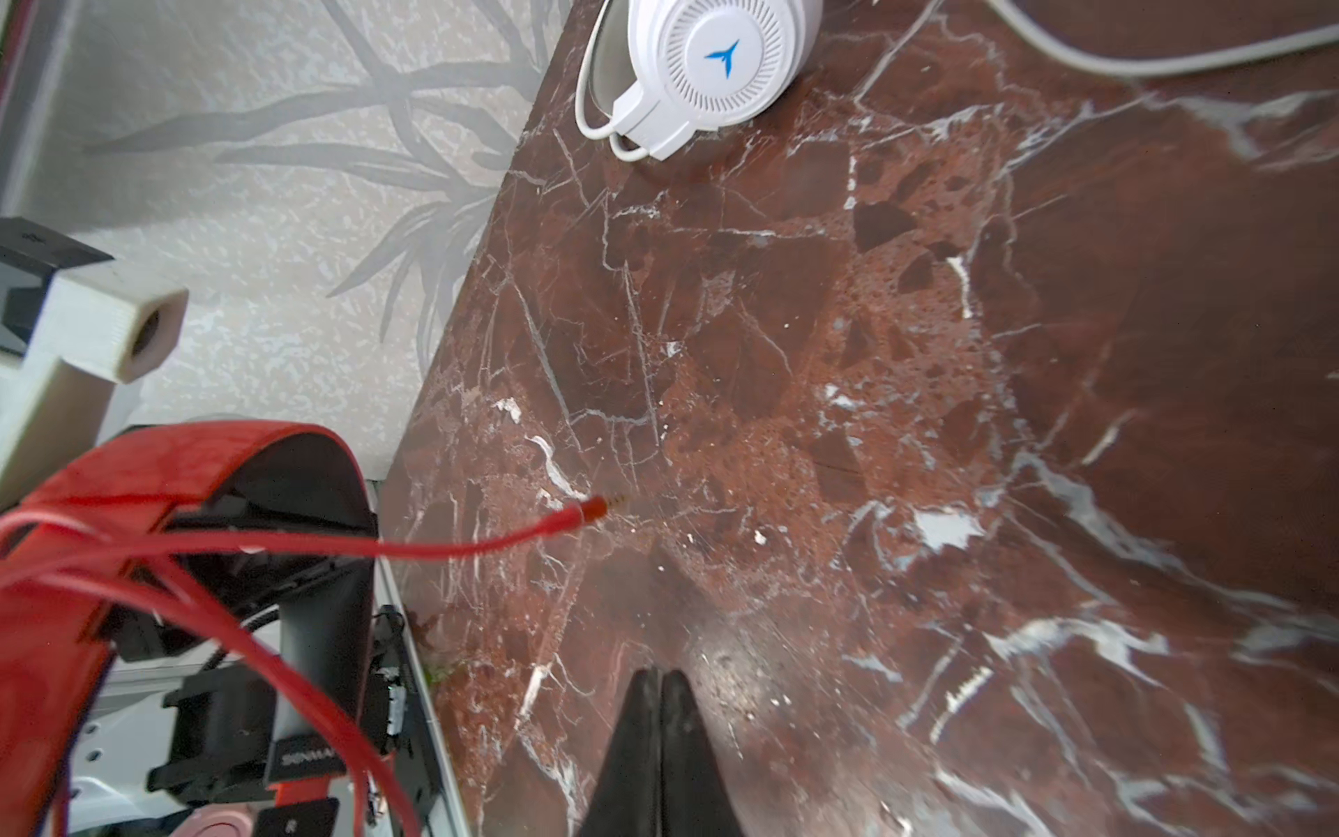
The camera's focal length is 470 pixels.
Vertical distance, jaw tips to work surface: 13.0 cm
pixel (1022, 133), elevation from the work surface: 0.0 cm
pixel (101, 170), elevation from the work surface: 29.1 cm
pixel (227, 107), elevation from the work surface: 22.9 cm
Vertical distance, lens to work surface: 20.6 cm
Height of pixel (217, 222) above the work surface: 21.3 cm
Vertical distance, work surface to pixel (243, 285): 18.1 cm
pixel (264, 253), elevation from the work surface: 17.3 cm
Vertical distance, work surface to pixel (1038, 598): 0.0 cm
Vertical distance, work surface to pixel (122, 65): 29.4 cm
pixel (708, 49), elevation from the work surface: 6.0 cm
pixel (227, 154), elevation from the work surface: 22.0 cm
